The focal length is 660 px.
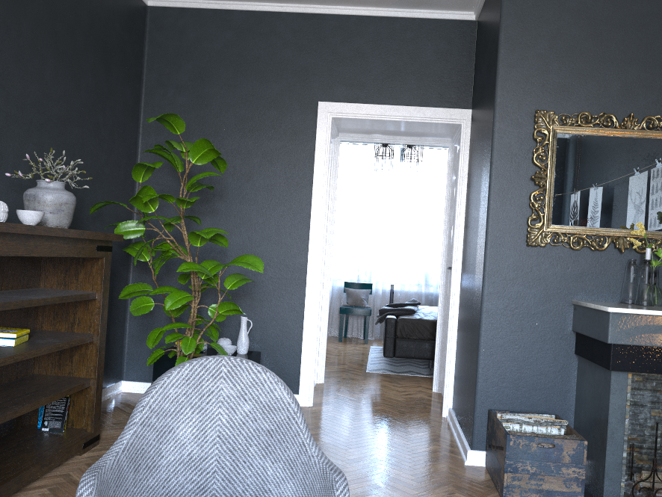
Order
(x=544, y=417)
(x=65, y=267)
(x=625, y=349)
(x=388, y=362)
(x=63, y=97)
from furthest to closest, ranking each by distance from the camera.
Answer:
(x=388, y=362), (x=63, y=97), (x=65, y=267), (x=544, y=417), (x=625, y=349)

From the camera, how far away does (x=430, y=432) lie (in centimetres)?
439

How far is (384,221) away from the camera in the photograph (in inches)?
374

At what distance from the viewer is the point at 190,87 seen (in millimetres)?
5083

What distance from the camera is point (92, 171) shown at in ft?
14.3

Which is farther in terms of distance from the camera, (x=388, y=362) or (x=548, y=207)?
(x=388, y=362)

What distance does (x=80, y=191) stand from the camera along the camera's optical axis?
420cm

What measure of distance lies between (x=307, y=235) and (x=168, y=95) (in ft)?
4.96

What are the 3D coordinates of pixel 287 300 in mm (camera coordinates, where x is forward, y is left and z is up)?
(4990, 328, -389)

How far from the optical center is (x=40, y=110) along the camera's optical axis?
3682 mm

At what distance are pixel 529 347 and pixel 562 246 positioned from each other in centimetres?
61

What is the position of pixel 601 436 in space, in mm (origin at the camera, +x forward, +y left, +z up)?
(3225, -1335, -925)

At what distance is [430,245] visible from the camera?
9.40 meters

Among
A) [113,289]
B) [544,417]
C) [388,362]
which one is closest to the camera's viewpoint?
[544,417]

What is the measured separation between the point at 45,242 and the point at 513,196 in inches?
96.5

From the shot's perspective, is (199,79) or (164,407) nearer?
(164,407)

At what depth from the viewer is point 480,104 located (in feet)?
14.5

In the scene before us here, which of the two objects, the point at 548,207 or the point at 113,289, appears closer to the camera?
the point at 548,207

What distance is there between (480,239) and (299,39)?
217cm

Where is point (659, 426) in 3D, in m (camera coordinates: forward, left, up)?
(3.62, -1.82, -0.99)

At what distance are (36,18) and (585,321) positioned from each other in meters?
3.34

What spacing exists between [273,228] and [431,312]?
269 cm

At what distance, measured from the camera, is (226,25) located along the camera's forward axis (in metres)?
5.07
